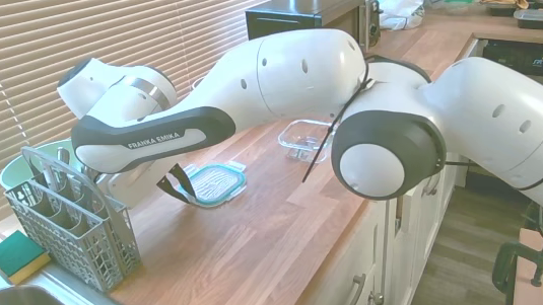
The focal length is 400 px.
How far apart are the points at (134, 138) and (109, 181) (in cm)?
23.1
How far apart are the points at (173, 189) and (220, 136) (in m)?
0.361
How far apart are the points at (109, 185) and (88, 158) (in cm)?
16.8
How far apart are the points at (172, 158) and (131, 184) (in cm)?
8.8
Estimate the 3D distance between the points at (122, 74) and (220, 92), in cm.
22.1
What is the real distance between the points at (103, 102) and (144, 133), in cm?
11.1
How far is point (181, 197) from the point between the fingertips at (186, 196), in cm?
2.3
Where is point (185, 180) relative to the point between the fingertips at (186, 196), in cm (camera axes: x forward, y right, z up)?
-2.3, 0.4, 3.6
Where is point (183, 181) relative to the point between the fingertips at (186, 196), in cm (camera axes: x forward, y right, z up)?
-2.7, 0.1, 3.5
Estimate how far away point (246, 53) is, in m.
0.487
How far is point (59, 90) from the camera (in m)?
0.622
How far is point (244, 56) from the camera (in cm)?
48.6
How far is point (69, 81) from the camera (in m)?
0.605
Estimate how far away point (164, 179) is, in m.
0.782
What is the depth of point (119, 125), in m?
0.535
